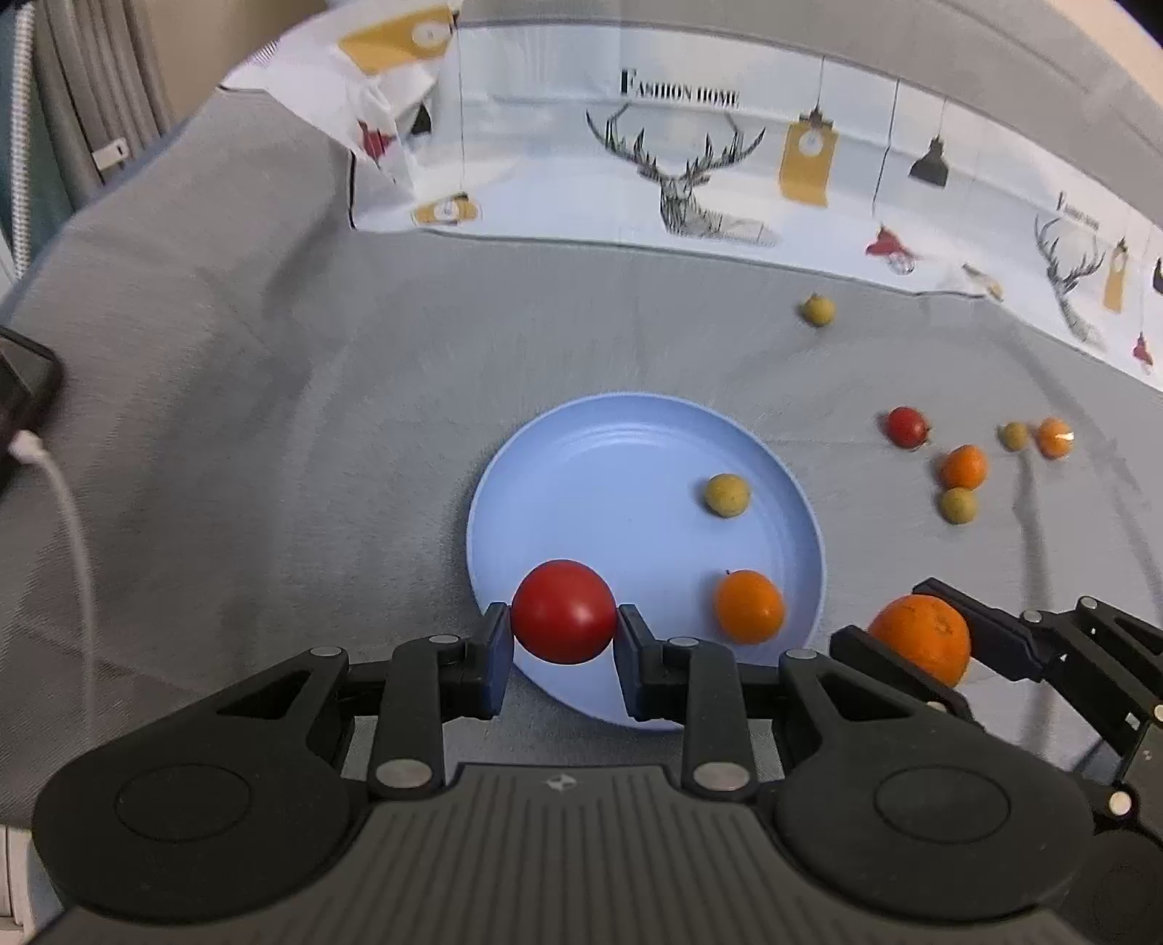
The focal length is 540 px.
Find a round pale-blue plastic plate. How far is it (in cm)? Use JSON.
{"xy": [600, 483], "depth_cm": 31.2}
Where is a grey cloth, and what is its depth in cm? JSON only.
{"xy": [288, 401], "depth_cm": 30.8}
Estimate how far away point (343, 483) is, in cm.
30.5
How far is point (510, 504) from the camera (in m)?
0.294
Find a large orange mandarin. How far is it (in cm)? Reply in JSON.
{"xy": [922, 628], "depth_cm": 13.4}
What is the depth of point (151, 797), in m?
0.042
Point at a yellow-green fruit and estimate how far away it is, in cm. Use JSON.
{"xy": [728, 493], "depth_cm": 29.9}
